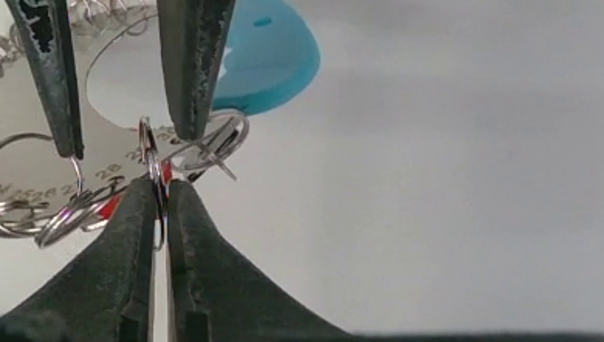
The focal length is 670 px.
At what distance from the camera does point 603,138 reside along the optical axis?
1.286 feet

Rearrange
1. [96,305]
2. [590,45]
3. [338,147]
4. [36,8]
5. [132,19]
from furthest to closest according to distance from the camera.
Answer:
[590,45] → [338,147] → [132,19] → [36,8] → [96,305]

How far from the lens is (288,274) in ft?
1.188

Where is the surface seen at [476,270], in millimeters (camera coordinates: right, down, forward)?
(92, 53, 396)

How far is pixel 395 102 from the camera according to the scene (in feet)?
1.142

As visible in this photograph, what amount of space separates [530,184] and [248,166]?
156mm

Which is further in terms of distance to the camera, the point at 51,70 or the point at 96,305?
the point at 51,70

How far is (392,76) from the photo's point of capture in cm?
34.3

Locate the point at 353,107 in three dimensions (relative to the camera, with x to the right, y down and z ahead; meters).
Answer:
(0.024, -0.032, 0.342)

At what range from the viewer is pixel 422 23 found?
33.9 cm

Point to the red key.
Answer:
(109, 206)

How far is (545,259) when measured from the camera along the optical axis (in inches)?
16.04

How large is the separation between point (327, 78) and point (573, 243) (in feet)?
0.583

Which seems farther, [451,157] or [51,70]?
[451,157]

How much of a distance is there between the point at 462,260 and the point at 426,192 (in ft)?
0.157

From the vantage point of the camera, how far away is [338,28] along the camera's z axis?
0.326m

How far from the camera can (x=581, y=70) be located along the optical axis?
374mm

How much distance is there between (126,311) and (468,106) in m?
0.307
